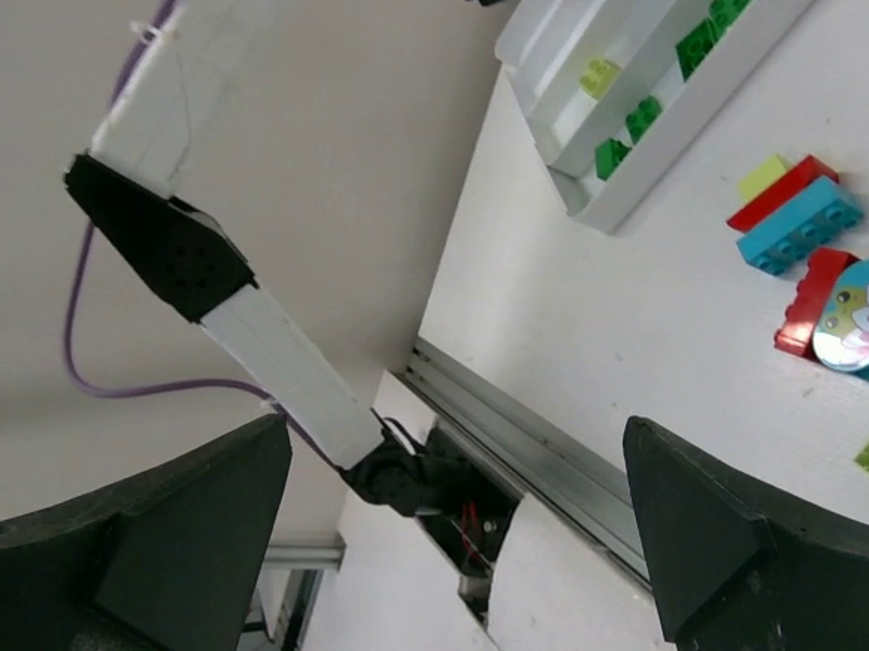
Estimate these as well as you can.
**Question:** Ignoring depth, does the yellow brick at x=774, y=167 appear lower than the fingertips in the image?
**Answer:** no

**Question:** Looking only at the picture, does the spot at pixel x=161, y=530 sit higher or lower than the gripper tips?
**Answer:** lower

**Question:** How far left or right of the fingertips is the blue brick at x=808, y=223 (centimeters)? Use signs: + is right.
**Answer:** 20.2

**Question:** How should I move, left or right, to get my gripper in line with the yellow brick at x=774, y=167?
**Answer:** right

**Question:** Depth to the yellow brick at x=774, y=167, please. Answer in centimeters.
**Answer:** 37.1

